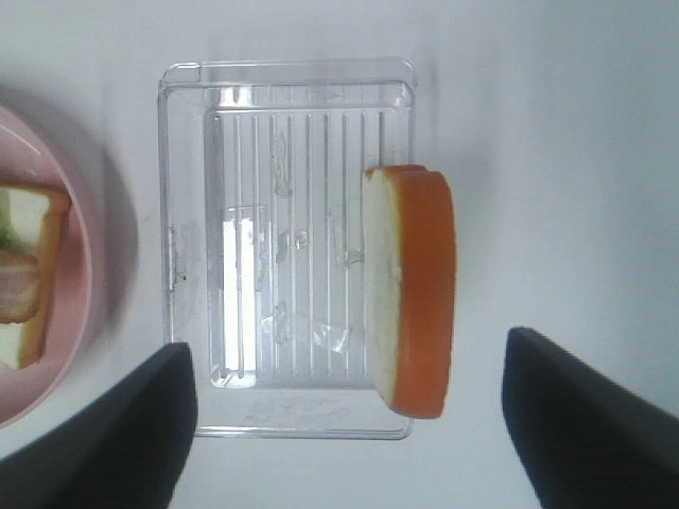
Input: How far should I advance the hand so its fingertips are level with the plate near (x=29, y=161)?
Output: Approximately 221 millimeters.
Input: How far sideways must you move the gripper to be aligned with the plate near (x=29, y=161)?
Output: 183 millimeters to the left.
